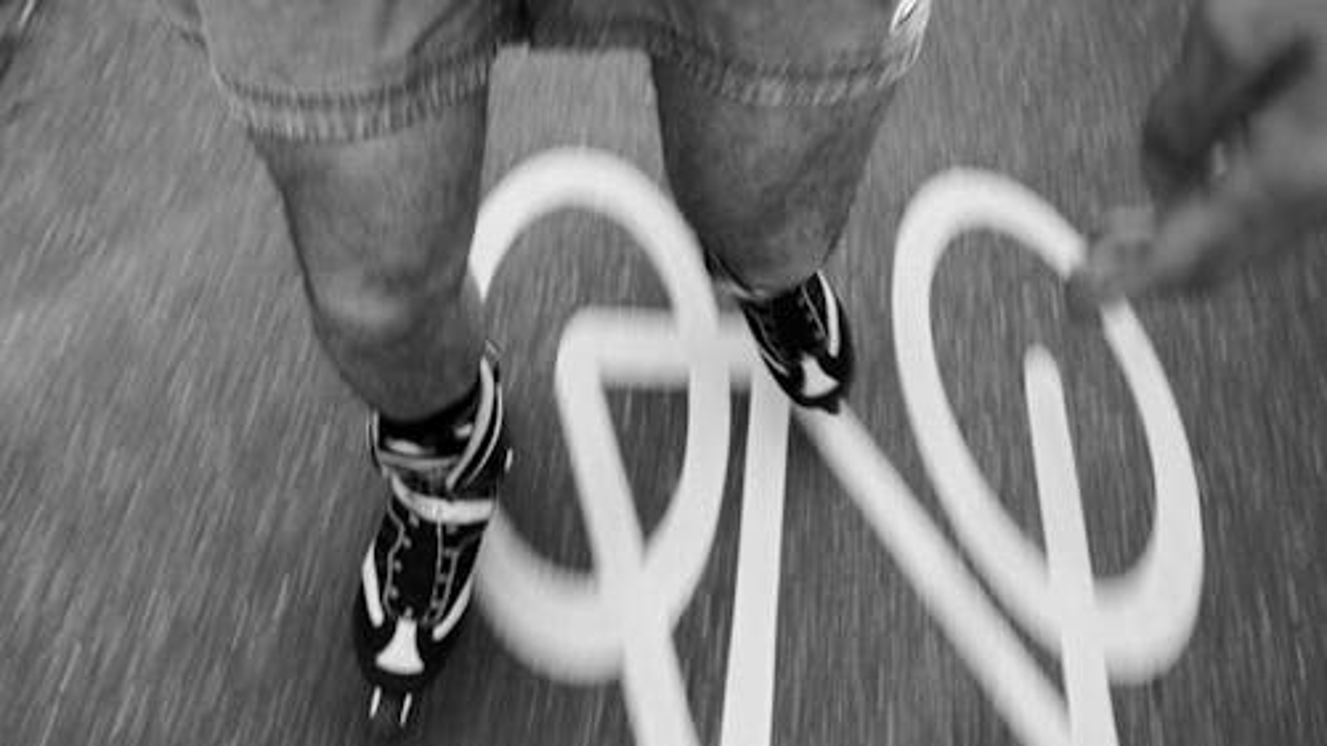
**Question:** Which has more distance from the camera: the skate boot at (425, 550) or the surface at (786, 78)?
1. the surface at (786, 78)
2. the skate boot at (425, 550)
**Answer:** 2

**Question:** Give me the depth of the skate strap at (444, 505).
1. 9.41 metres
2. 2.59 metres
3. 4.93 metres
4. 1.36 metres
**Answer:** 4

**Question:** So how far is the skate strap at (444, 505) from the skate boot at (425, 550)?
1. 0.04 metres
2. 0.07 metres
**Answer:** 1

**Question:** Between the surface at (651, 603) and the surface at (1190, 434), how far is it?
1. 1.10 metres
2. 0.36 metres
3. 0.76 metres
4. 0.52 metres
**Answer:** 4

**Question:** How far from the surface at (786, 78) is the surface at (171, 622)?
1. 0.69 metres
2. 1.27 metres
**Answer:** 1

